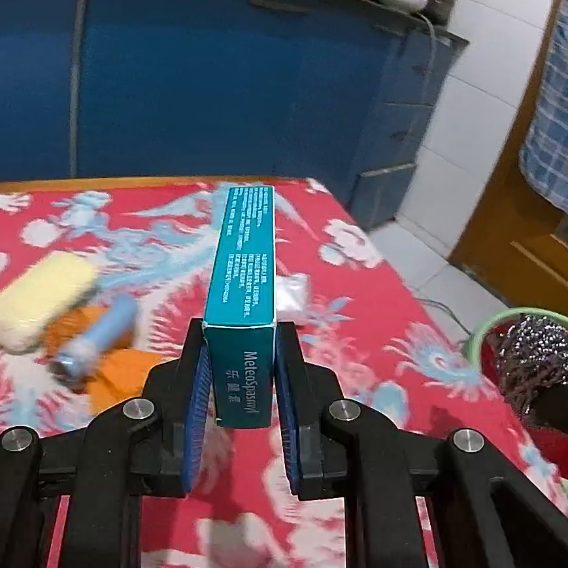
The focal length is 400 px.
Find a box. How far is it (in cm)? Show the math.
Pixel: (238, 312)
Edges: (206, 306), (274, 306)
Size in pixels = 274 − 206 = 68 px
True size ≈ 1.7 cm
Depth = focal length × true size / size in pixels = 400 × 1.7 / 68 = 10.0 cm
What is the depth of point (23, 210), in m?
0.34
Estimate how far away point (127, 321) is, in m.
0.23
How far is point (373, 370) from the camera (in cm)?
26.5
